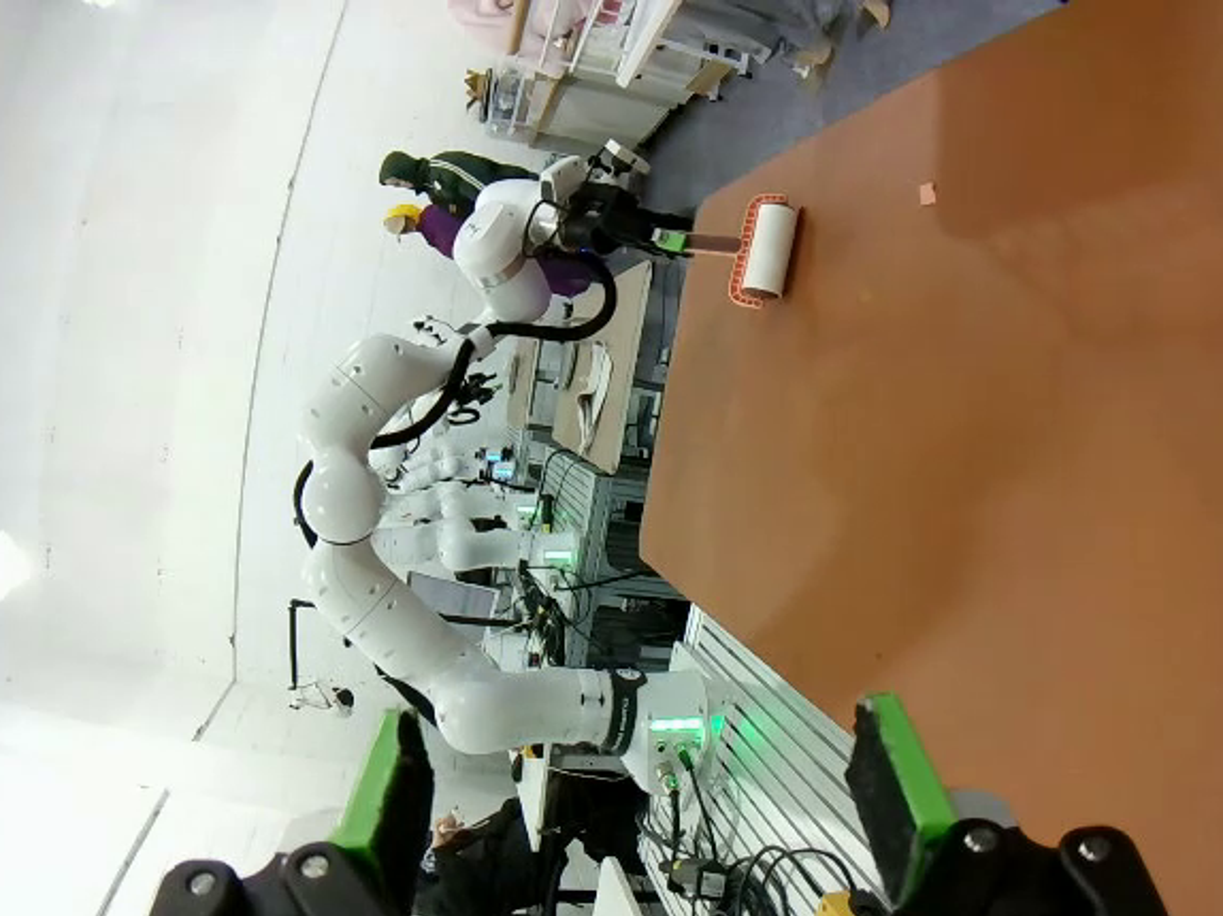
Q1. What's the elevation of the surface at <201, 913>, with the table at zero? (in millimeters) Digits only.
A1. 398

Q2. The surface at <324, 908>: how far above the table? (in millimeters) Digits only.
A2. 379

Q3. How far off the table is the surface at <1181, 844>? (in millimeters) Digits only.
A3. 0

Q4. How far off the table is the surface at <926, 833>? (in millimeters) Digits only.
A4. 288

